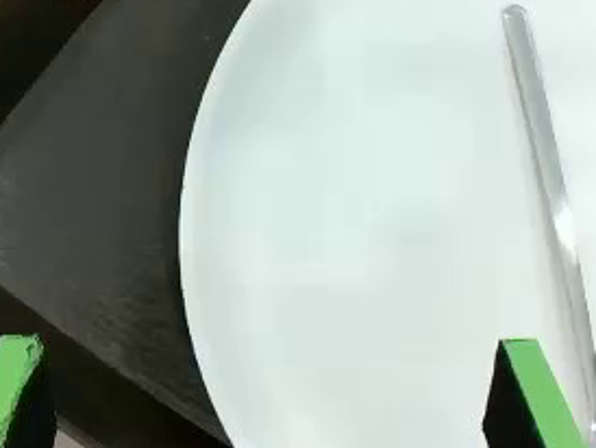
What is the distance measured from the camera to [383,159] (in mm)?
259

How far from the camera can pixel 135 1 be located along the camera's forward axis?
0.810ft

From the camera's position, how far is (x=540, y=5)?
271 millimetres

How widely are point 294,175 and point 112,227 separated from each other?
6.0 centimetres

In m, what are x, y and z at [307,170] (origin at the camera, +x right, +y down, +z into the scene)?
(0.003, -0.017, 0.249)

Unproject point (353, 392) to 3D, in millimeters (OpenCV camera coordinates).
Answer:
(18, 56, 259)

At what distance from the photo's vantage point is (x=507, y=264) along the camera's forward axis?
273 millimetres

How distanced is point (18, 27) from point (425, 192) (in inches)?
5.68

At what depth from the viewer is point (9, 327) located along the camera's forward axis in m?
0.233

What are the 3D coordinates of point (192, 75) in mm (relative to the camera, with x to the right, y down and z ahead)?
(-34, -48, 251)

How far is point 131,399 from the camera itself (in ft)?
0.795

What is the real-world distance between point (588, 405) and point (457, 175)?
10.1 cm

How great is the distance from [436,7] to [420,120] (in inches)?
1.56

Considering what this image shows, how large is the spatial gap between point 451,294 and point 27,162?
0.148 meters

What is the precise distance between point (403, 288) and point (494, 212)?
0.043 meters

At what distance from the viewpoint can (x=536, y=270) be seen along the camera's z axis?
0.275 m

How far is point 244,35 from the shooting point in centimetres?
23.2

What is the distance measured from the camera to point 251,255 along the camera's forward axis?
9.37 inches
